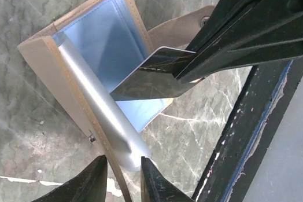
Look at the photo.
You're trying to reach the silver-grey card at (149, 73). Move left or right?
For the silver-grey card at (149, 73), it's right.

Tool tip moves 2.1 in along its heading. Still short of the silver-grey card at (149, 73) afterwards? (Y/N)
N

